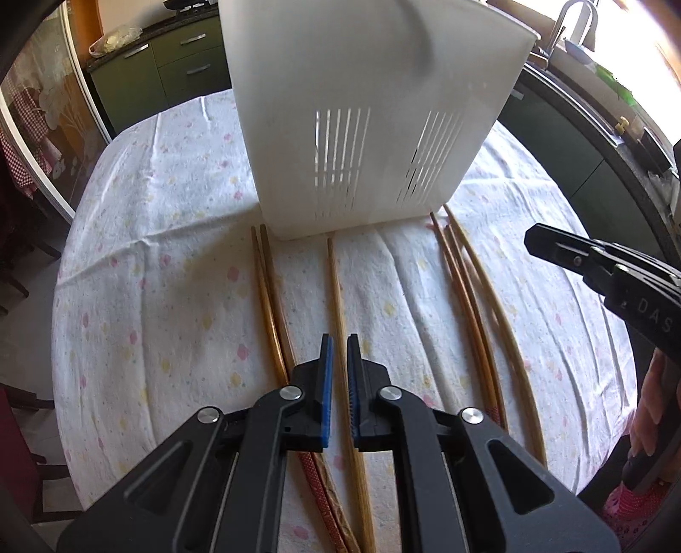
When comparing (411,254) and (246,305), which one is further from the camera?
(411,254)

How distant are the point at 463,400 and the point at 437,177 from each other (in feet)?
0.459

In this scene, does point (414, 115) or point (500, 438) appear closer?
point (500, 438)

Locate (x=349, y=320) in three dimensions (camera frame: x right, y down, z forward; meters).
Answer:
(0.006, 0.025, 0.153)

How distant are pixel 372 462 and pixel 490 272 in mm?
155

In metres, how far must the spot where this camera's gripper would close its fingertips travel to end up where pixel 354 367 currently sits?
0.037

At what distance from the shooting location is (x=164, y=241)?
16.7 centimetres

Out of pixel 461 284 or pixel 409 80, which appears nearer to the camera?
pixel 409 80

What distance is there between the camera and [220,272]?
6.30 inches

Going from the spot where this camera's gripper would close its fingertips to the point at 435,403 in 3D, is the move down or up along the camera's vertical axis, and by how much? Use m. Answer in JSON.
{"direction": "down", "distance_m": 0.039}

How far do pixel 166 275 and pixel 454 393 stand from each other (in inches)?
8.09

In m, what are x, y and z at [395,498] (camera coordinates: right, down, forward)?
(0.033, 0.127, 0.109)

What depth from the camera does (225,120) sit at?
0.786 feet

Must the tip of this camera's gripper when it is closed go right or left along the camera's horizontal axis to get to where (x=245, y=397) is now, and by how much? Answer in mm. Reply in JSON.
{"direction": "left", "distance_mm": 52}

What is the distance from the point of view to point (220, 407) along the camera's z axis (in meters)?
0.125

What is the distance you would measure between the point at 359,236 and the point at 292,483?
16.2cm

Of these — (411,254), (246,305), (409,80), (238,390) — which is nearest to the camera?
(409,80)

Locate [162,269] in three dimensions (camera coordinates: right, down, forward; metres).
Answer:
(-0.126, -0.006, 0.157)

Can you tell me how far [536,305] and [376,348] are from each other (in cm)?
14.2

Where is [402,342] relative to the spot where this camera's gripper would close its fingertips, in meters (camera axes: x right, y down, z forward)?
(0.038, 0.003, 0.019)

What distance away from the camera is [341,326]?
150 mm

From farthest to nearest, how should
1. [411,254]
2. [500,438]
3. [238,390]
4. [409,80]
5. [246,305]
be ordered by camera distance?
[411,254] → [246,305] → [238,390] → [409,80] → [500,438]

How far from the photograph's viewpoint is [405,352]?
0.484ft

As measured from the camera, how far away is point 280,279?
16.1 cm

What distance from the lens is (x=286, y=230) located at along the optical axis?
16.2 centimetres

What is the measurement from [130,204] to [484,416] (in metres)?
0.290

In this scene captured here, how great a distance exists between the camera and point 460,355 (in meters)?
0.148
